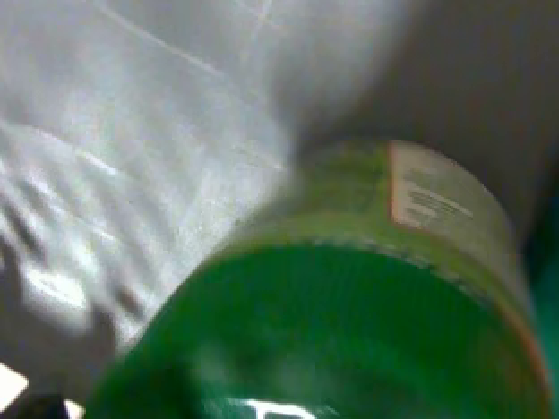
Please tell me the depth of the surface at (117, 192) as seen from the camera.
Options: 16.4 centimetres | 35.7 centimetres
16.4 centimetres
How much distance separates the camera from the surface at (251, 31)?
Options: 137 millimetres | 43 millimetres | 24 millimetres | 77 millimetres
137 millimetres
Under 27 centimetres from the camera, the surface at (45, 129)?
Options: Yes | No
Yes
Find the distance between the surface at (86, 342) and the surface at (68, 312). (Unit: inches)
0.4 inches
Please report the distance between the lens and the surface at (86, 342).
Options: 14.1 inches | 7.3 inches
7.3 inches
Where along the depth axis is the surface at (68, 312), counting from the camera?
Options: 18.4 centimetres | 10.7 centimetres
18.4 centimetres
